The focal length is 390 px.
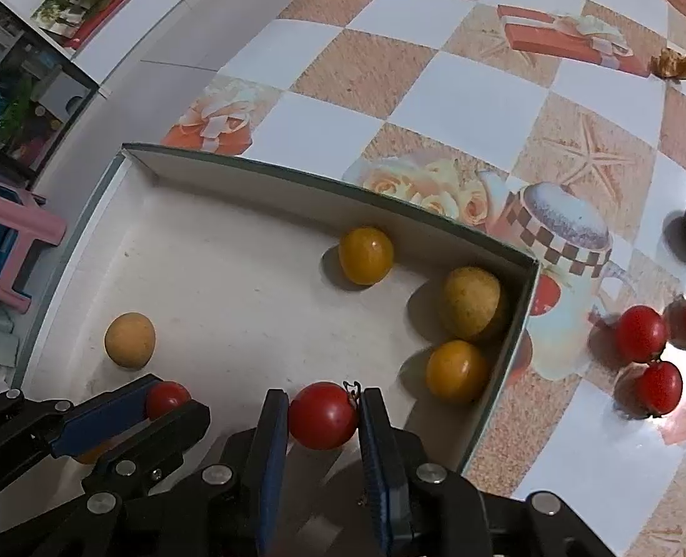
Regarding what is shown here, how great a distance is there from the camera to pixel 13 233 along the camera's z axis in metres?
0.974

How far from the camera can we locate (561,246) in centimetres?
14.4

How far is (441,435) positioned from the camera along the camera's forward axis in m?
0.131

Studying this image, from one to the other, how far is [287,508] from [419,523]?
89 mm

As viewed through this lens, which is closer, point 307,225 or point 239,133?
point 307,225

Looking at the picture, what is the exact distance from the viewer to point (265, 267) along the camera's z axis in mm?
170

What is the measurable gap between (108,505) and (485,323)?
0.389 ft

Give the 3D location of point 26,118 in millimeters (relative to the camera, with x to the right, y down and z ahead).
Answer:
(-1244, -676, 1051)

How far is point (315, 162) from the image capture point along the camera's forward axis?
18.5 cm

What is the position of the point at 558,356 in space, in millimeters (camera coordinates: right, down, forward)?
(85, 29, 132)

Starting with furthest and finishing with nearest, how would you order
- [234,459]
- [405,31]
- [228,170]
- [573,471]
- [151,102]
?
[151,102] > [405,31] > [228,170] > [573,471] > [234,459]

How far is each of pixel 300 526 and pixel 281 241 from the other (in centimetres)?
12.3

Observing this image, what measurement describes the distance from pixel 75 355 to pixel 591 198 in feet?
0.936

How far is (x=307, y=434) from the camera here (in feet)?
0.368

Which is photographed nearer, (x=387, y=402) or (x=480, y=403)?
(x=480, y=403)

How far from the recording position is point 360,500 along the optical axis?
12.8 centimetres

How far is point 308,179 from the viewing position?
145 millimetres

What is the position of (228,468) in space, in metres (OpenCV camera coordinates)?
(-0.025, 0.042, 0.075)

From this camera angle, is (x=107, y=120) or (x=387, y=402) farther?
(x=107, y=120)

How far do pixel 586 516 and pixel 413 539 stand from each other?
0.104 metres

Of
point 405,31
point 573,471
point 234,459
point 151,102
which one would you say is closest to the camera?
point 234,459

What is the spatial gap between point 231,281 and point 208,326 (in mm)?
23

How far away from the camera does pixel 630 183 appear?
0.142 metres
